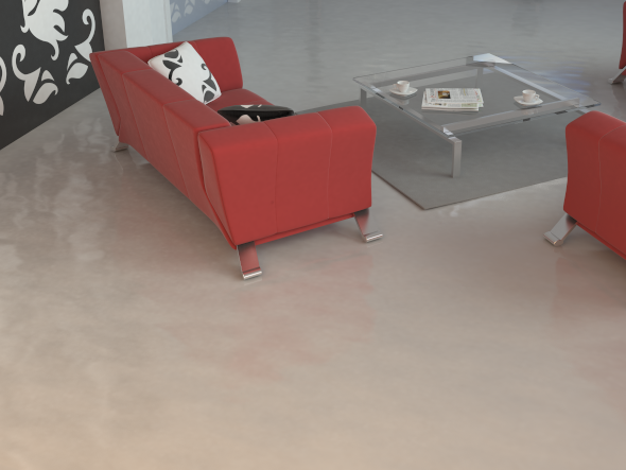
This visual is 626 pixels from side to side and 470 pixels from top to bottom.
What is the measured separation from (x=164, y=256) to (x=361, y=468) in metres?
1.80

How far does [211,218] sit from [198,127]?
56 cm

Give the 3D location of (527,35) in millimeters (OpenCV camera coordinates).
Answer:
(1839, -1713, 8103)

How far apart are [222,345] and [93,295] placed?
2.55 feet

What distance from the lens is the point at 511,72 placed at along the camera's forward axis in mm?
6364

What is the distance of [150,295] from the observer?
14.7ft

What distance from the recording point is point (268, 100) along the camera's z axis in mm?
6824

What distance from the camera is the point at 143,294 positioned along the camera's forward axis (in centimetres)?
450

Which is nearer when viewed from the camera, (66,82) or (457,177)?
(457,177)

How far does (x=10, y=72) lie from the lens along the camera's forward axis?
6.05 meters

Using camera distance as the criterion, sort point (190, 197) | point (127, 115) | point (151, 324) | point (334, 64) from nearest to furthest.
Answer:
point (151, 324) < point (190, 197) < point (127, 115) < point (334, 64)

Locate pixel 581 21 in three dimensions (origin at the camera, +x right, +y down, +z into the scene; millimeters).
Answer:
(2390, -1901, 8433)

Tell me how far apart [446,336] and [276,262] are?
100 cm

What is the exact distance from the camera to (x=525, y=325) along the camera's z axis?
13.9 ft

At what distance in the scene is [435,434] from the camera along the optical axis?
11.9ft

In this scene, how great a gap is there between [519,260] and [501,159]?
1.21 m

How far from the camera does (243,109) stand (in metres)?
4.71

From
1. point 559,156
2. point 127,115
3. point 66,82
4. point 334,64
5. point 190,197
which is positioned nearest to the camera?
point 190,197

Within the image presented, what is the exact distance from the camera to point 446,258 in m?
4.77

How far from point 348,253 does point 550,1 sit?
17.3 ft

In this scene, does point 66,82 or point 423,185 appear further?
point 66,82

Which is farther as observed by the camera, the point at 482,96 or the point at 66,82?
the point at 66,82

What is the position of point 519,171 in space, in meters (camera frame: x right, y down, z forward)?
(1.22, -0.38, 5.65)
